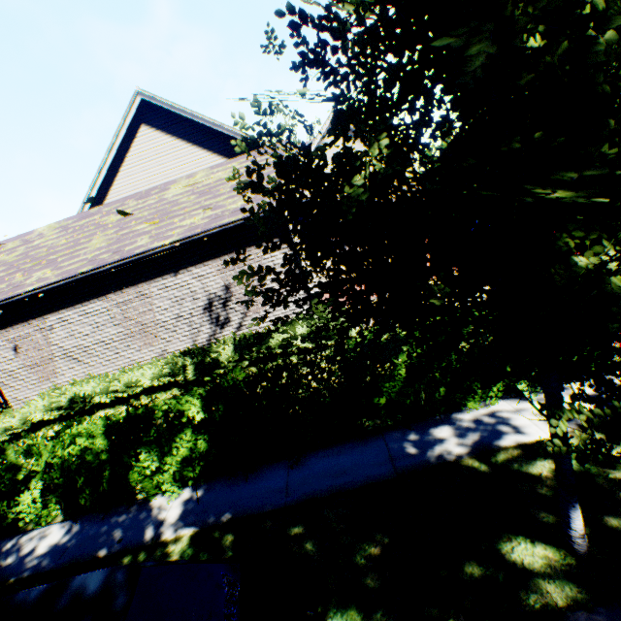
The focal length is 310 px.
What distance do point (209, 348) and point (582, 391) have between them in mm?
8008

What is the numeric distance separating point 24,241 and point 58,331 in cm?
427

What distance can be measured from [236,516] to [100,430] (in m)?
2.99

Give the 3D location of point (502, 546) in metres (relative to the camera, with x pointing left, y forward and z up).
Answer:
(-2.02, 3.28, -2.49)

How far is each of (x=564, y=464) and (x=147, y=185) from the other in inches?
715

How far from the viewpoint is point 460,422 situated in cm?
529

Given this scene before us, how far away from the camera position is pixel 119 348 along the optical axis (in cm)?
940

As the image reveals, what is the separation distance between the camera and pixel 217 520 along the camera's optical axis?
4898 millimetres

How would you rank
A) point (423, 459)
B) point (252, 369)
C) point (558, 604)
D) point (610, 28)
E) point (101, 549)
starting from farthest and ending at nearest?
point (252, 369)
point (101, 549)
point (423, 459)
point (558, 604)
point (610, 28)

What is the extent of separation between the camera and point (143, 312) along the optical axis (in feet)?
30.1

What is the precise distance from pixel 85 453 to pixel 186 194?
766 centimetres

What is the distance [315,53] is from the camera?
1706 millimetres

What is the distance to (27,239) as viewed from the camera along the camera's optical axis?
10945 millimetres

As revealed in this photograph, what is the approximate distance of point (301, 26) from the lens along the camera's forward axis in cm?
172

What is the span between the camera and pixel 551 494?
11.9 ft

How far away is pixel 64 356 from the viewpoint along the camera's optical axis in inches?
372

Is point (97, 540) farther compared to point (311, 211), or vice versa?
point (97, 540)

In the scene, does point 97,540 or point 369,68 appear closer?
point 369,68

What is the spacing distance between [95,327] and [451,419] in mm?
9777

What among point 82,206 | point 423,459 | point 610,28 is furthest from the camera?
point 82,206

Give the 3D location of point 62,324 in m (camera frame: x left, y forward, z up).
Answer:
(7.39, 9.26, -0.42)

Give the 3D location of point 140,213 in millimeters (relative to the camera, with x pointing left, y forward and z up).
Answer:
(5472, 9977, 3102)

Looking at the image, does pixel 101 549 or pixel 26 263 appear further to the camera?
pixel 26 263
